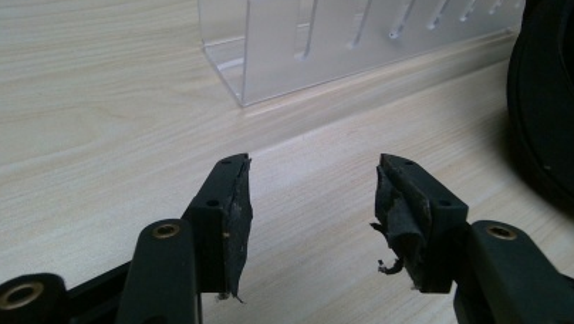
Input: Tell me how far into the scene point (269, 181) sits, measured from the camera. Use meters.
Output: 0.189
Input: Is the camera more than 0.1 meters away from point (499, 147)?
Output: Yep.
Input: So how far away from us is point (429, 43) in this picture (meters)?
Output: 0.279
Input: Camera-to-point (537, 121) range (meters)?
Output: 0.202
